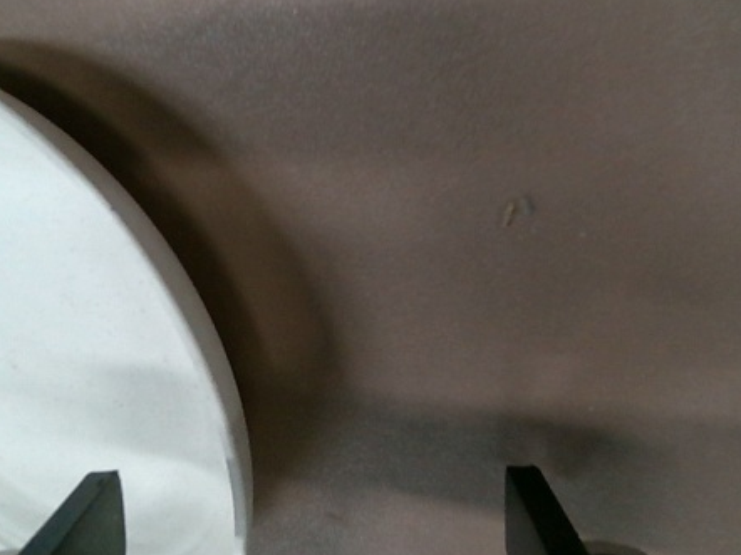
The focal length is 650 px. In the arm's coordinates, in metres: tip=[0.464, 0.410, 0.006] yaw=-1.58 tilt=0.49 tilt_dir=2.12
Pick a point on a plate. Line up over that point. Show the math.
Plate: at (15, 334)
Where the gripper would land: (332, 455)
Offset right in the image ≈ -0.108 m
Offset up in the image ≈ 0.016 m
Image right, in the arm's axes = (cos(yaw), sin(yaw)) = (cos(-1.58), sin(-1.58)) = (-0.009, -1.000)
Image up, in the arm's axes = (-sin(yaw), cos(yaw)) = (1.000, -0.009)
Move = offset right × image right + offset up × image up = -0.108 × (-0.009, -1.000) + 0.016 × (1.000, -0.009) = (0.017, 0.108) m
New position = tip + move = (0.464, 0.410) + (0.017, 0.108) = (0.481, 0.518) m
Distance to move = √(0.017² + 0.108²) = 0.109 m
Lined up already (within 0.02 m)? 0.109 ≥ 0.02, so no
